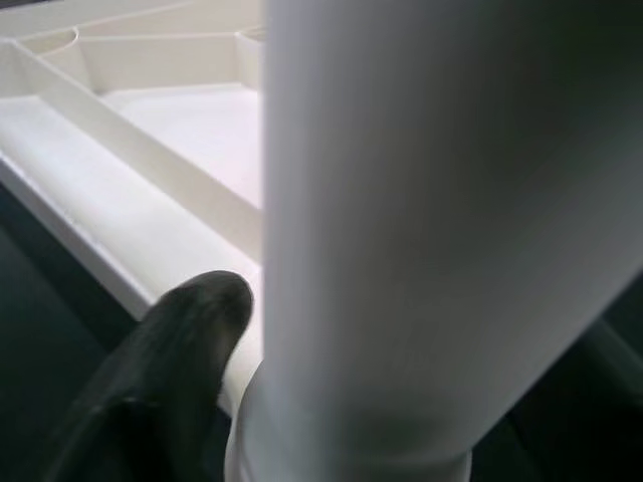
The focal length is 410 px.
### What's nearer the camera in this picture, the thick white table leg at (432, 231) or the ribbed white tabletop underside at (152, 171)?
thick white table leg

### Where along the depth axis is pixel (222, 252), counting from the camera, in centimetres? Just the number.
16.0

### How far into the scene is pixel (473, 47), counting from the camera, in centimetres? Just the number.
3.8

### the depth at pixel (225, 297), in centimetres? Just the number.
7.9

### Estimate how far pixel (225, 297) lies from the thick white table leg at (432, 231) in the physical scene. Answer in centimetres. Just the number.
4.6

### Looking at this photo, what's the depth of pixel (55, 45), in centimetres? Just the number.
23.8

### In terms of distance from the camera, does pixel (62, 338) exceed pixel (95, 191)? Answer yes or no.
no

